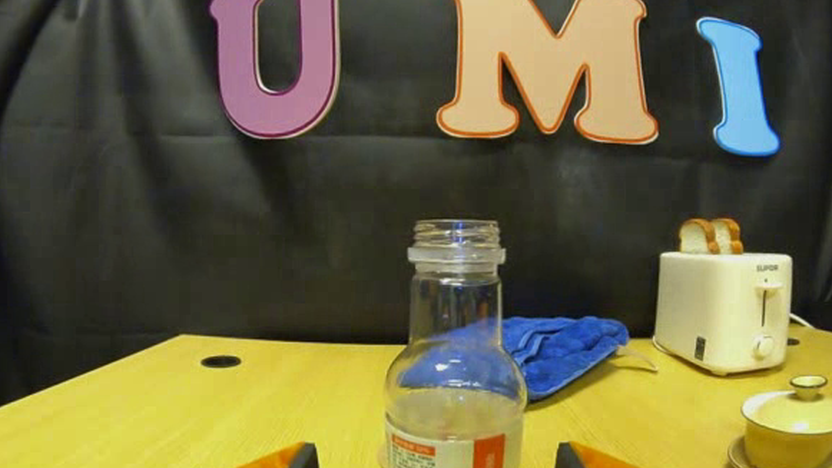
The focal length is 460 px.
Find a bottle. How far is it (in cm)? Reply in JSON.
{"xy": [451, 379], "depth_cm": 16.0}
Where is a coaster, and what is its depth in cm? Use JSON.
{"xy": [738, 455], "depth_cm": 23.8}
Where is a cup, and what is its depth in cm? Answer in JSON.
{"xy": [802, 420], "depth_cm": 21.2}
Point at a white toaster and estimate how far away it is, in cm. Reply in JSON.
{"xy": [725, 291], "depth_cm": 46.1}
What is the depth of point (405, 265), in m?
0.657
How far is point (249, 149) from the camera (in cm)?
64.2
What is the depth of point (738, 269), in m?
0.450
